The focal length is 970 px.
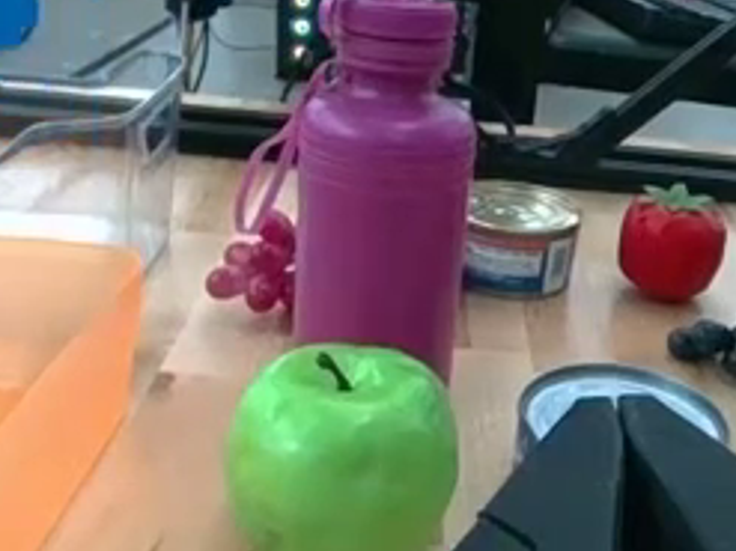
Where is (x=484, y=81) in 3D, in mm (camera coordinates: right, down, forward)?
(137, -225, 1110)

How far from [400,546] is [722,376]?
0.769 feet

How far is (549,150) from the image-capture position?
768 millimetres

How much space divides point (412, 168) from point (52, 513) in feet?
0.598

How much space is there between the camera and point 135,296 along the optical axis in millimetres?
419

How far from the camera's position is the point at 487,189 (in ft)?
1.990

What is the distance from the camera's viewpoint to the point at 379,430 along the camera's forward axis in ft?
1.009

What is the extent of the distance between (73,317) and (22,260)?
3.1cm

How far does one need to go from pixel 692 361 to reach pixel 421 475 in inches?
9.31

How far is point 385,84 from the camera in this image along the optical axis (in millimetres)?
391

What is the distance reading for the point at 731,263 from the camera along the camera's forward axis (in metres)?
0.636

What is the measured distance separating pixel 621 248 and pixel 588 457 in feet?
1.659

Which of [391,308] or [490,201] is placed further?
[490,201]

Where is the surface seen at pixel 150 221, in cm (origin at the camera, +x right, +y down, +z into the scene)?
(-11.7, -3.0, 56.3)

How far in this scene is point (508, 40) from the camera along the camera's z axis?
1089mm

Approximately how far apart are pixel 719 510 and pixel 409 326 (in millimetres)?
356

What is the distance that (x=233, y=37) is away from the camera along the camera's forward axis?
1.299 meters

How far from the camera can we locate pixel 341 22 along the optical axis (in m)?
0.383

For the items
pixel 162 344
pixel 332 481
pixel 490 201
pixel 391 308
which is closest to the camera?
pixel 332 481

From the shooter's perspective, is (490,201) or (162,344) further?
(490,201)

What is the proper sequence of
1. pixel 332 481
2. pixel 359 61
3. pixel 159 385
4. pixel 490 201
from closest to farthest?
pixel 332 481
pixel 359 61
pixel 159 385
pixel 490 201

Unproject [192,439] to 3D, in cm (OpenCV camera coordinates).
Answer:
(-7.0, 6.7, 41.6)

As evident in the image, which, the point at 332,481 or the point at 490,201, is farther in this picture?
the point at 490,201
